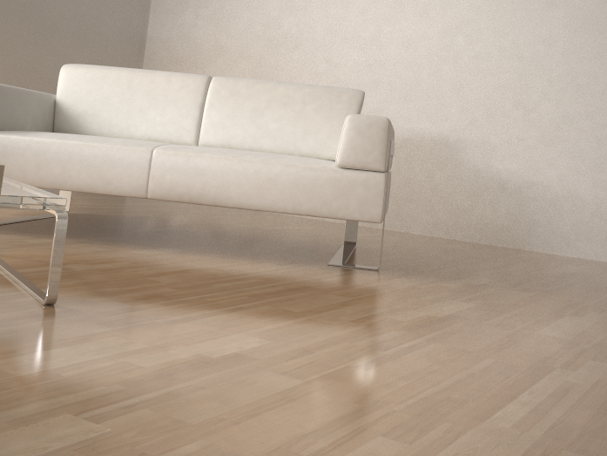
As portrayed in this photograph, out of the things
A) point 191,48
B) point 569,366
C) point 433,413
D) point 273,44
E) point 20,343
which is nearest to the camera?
point 433,413

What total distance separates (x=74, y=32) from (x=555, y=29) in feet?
10.6

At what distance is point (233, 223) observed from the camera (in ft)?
14.0

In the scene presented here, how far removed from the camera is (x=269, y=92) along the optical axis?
350cm

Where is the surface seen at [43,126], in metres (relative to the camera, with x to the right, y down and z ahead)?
(-1.18, -0.46, 3.51)

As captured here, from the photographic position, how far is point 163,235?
11.3 feet

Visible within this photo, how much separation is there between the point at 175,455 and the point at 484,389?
670 mm

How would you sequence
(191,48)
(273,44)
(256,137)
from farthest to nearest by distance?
1. (191,48)
2. (273,44)
3. (256,137)

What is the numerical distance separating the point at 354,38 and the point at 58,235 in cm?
334

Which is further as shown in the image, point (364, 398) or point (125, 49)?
point (125, 49)

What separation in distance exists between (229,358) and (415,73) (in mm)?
3365

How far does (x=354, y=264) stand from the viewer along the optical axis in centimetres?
309

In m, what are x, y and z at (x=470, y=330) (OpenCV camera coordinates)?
(0.43, 0.26, 2.04)

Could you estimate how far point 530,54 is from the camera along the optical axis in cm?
423

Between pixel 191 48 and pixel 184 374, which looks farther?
pixel 191 48

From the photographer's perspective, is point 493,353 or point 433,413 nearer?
point 433,413

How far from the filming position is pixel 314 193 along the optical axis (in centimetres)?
284

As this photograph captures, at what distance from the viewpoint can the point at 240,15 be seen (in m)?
5.34

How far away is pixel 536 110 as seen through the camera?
4.23m

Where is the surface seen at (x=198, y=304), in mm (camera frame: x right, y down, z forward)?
(-268, 190, 2068)

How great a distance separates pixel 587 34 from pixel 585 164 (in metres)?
0.72

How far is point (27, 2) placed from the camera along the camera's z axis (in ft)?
16.1

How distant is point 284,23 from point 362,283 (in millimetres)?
2973
